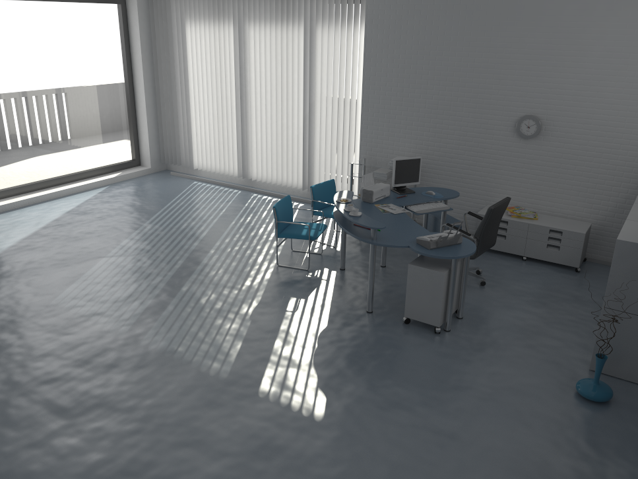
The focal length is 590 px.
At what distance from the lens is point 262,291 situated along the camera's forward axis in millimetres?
6096

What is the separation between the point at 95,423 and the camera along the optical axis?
4.06 meters

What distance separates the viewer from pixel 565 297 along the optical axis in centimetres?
609

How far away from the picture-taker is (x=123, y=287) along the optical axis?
6.11 meters

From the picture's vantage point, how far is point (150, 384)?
177 inches

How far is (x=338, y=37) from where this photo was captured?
8160mm

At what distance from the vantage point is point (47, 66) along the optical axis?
8847 millimetres

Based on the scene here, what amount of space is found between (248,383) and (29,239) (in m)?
4.35

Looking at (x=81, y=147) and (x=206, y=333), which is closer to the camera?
(x=206, y=333)

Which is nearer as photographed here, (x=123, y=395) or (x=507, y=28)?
(x=123, y=395)

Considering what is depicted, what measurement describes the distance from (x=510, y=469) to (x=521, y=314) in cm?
225

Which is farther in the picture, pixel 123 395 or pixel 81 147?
pixel 81 147

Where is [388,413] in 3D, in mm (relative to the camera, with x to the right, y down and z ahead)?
(506, 1256, 4238)

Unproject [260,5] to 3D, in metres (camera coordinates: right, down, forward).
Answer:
(-0.85, -3.43, 8.60)

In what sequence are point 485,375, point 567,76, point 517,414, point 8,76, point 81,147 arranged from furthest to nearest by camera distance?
point 81,147, point 8,76, point 567,76, point 485,375, point 517,414

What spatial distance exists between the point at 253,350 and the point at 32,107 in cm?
608

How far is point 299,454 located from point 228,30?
7.05 meters

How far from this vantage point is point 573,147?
6.78 m

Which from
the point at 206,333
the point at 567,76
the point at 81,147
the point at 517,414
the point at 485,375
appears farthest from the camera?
the point at 81,147

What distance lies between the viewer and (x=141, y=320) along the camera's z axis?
215 inches

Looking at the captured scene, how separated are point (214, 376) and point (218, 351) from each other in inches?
14.7

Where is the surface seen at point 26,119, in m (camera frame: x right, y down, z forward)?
(-4.38, -1.80, 8.73)

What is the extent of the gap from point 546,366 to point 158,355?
10.6 feet
